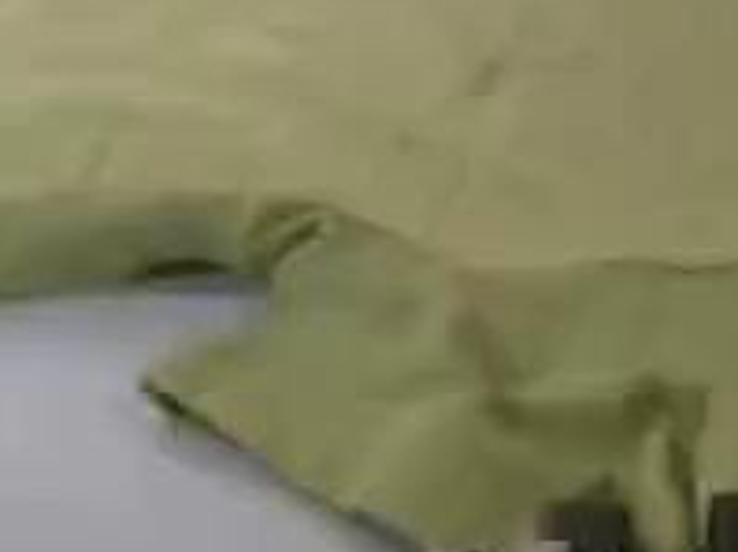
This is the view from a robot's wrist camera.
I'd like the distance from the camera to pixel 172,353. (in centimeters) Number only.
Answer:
30.5
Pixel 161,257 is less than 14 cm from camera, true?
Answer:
no
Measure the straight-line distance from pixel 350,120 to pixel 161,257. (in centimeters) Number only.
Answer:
9.7
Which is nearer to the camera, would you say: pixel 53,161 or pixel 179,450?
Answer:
pixel 179,450
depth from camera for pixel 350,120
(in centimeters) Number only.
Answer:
41.1
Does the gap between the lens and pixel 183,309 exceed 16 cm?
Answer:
yes
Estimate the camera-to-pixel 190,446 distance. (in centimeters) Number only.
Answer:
27.4
